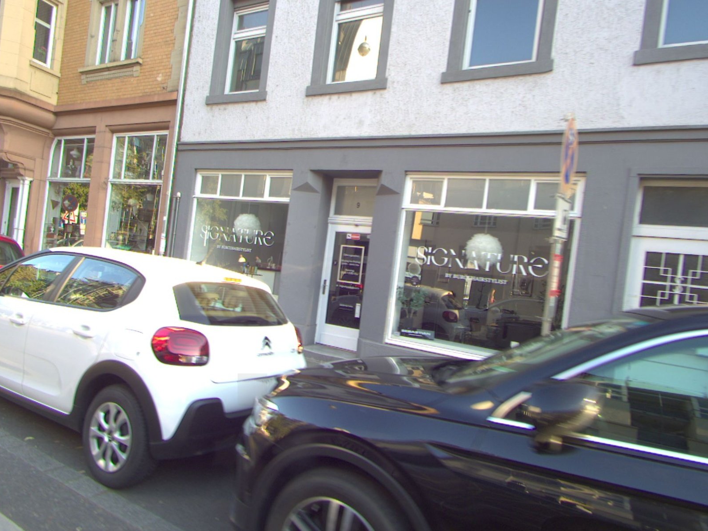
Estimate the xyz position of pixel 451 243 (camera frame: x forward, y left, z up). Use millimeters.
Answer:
(11650, -2549, 553)

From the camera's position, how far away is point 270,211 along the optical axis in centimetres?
1115

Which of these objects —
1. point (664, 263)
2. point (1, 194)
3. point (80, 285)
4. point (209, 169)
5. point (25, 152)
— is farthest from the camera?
point (1, 194)

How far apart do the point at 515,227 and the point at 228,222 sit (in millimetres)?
6483

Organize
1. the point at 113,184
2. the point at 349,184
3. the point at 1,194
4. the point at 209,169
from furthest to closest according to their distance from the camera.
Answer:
the point at 1,194
the point at 113,184
the point at 209,169
the point at 349,184

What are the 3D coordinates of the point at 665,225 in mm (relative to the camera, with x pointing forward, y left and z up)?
(5376, -3698, 454)

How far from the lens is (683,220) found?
17.3ft

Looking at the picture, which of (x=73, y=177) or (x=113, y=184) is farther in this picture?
(x=73, y=177)

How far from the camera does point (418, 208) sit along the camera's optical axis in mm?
6559

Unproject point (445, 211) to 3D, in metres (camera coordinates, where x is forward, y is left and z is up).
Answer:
(6.42, -1.32, 0.75)

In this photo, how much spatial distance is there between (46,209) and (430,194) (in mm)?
10256

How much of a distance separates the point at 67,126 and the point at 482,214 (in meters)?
10.2

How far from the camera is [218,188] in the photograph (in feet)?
27.4

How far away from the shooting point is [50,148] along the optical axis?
36.3 ft

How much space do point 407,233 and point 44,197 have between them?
9.84 m

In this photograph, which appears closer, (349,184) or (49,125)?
(349,184)

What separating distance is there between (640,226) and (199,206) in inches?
294

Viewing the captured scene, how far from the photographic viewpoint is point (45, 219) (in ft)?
36.6

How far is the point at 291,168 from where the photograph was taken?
7.53 metres

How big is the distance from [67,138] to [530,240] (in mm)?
11785

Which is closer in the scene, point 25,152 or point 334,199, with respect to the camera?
point 334,199

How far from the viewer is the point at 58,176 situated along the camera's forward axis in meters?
10.9

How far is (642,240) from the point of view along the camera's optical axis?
5.46 meters
